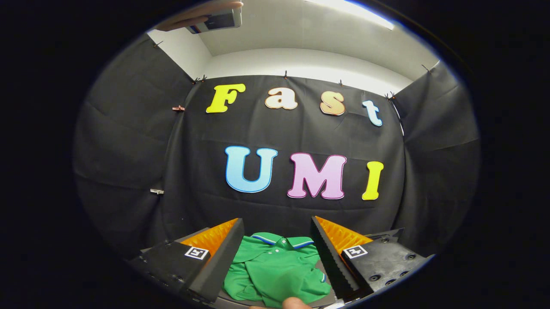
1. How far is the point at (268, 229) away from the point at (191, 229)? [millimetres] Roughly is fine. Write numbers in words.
five hundred forty-three millimetres
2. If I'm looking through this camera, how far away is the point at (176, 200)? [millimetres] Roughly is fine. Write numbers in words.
seven hundred thirty-three millimetres
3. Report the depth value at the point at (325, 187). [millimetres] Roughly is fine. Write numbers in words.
seven hundred ninety-three millimetres
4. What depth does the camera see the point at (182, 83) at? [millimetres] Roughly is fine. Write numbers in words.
seven hundred seventy-one millimetres
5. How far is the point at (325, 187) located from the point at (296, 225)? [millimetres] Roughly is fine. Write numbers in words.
three hundred thirteen millimetres
